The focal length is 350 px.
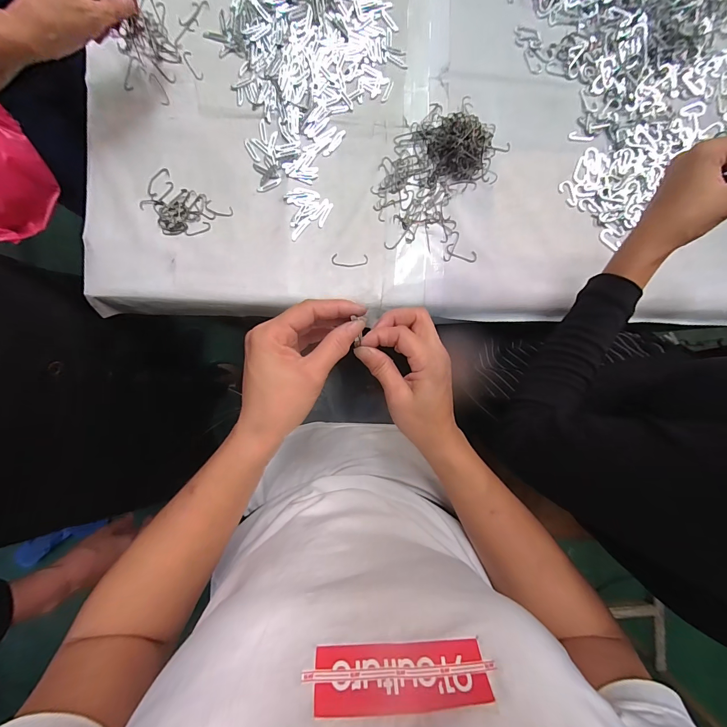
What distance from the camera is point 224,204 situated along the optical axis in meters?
0.462

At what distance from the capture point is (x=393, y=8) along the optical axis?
0.469 meters

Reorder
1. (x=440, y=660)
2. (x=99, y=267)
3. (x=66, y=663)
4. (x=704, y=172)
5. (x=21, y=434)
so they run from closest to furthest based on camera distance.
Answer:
(x=440, y=660) < (x=66, y=663) < (x=704, y=172) < (x=21, y=434) < (x=99, y=267)

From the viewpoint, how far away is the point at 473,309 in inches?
18.94

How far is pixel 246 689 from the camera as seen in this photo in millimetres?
150

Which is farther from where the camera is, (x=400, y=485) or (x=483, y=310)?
(x=483, y=310)

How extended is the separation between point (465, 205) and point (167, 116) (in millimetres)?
412

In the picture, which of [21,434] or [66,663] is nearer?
[66,663]

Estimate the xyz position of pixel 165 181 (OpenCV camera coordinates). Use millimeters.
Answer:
(-261, -241, 456)

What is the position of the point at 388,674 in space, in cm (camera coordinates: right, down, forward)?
(1.1, 14.5, 16.1)

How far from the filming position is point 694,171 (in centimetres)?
28.3

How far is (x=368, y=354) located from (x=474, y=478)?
0.138m

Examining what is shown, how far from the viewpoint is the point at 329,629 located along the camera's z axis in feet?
0.567

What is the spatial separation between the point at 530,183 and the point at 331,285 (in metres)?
0.313

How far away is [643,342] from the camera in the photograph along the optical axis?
1.444 ft

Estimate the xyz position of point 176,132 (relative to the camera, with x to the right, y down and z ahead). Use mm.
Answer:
(-246, -304, 455)

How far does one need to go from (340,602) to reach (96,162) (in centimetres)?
57.8

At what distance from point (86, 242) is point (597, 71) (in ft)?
2.379

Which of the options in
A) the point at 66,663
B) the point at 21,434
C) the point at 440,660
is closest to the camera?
the point at 440,660

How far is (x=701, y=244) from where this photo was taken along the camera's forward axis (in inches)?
18.16

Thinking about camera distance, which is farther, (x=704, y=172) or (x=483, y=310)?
(x=483, y=310)

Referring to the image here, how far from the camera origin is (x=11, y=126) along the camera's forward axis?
526mm

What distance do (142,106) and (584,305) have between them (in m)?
0.592
